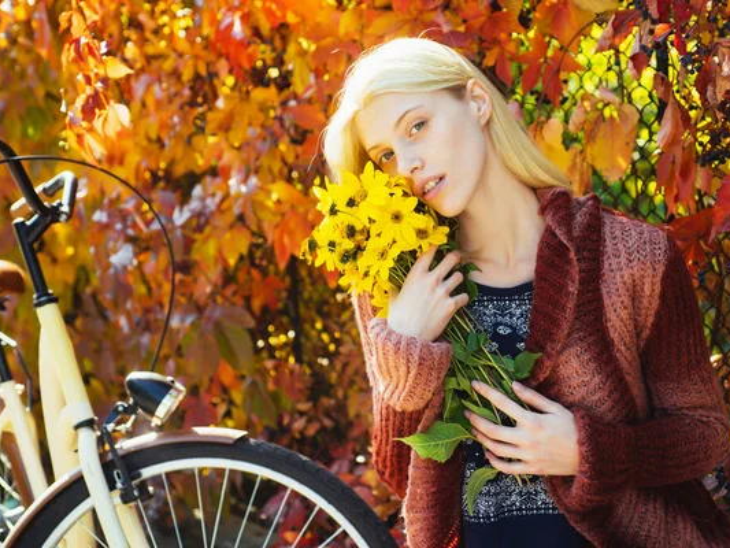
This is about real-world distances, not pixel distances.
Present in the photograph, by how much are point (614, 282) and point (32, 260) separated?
1125mm

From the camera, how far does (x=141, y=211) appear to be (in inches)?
122

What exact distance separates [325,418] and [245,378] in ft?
0.94

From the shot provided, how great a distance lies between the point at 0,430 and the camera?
9.02 feet

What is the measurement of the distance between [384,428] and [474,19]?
897mm

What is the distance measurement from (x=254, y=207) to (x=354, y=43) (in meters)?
0.53

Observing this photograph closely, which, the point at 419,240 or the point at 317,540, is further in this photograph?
the point at 317,540

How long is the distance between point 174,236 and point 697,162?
4.45 feet

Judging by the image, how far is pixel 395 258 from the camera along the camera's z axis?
1813 mm

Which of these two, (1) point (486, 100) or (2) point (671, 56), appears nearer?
(1) point (486, 100)

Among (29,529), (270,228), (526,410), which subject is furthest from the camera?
(270,228)

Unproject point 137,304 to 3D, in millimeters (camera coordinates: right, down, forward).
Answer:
(-635, 86, 3132)

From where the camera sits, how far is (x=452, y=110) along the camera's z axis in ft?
6.00

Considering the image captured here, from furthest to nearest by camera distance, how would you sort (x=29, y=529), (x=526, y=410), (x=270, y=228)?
(x=270, y=228) > (x=29, y=529) > (x=526, y=410)

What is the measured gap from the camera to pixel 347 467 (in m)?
3.06

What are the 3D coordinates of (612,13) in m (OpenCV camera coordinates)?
(0.48, -0.51, 2.19)

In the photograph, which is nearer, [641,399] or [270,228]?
[641,399]

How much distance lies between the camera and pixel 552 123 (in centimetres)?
227

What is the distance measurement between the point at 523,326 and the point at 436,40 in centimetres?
71

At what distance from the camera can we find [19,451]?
8.89ft

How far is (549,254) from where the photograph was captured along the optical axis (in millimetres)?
1801

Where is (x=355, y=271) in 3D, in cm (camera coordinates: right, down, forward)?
(-1, 0, 175)

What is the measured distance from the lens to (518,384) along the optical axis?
1.75 m
